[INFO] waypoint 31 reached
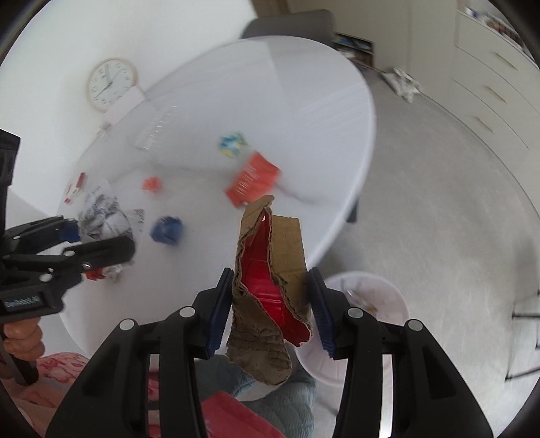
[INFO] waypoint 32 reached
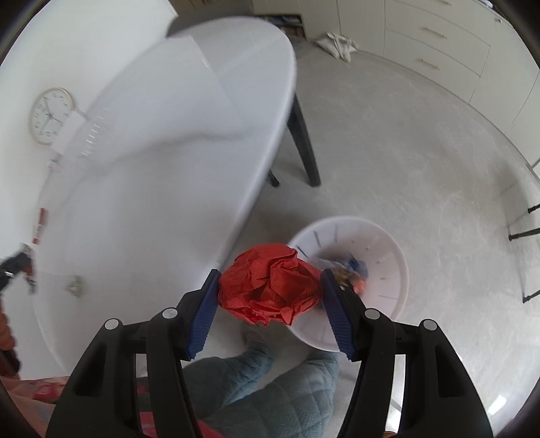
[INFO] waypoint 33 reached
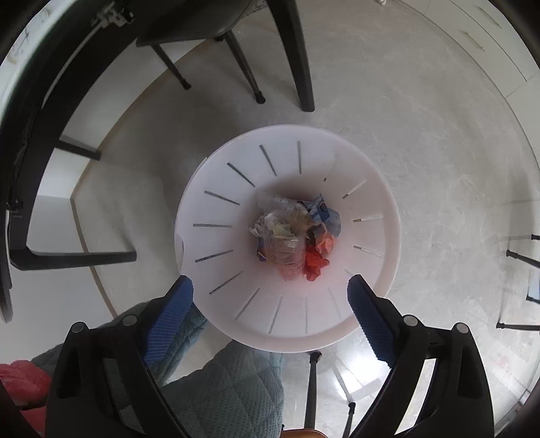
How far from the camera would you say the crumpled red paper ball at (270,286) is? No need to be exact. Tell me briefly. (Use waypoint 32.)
Looks like 10 cm.
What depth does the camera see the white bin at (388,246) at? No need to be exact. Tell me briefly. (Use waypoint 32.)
Estimated at 34 cm.
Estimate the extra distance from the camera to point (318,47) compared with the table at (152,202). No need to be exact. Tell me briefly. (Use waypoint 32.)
111 cm farther.
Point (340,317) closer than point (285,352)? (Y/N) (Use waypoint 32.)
Y
